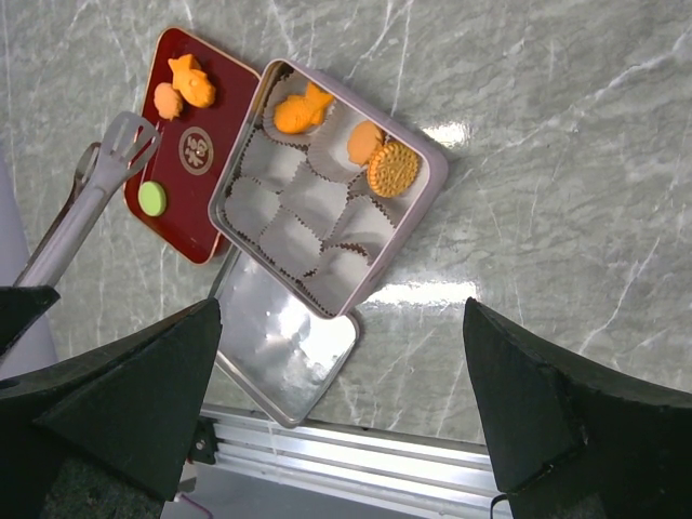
Operator: Depth reading at pixel (x=129, y=164)? Answer in m. Tell me briefly.
Robot: Estimated at 0.370m.
Operator: Depth reading at pixel (x=421, y=218)? Answer in m. Tell me briefly.
Robot: Estimated at 0.395m.
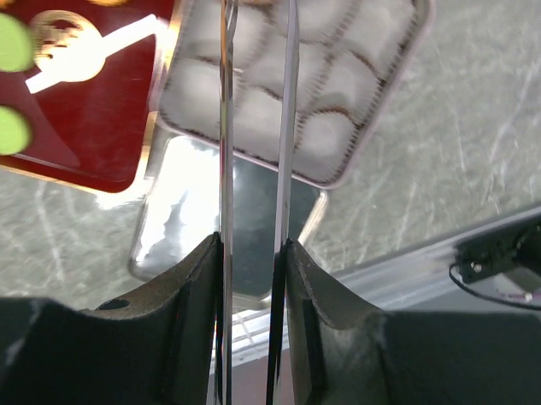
Operator: Depth reading at pixel (x=124, y=253)? Answer in m. Tell me briefly.
Robot: Estimated at 0.378m.
Operator: Depth reading at pixel (x=208, y=247)? Answer in m. Tell me briefly.
Robot: Estimated at 0.125m.
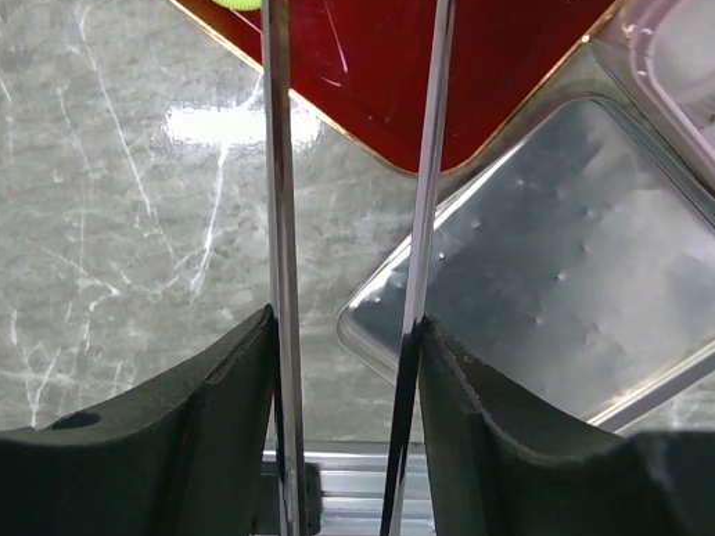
Operator: Depth reading at pixel (x=614, y=9)? Answer in m. Tell me briefly.
Robot: Estimated at 0.203m.
Operator: Depth reading at pixel (x=548, y=230)? Answer in m. Tell me briefly.
Robot: Estimated at 0.275m.
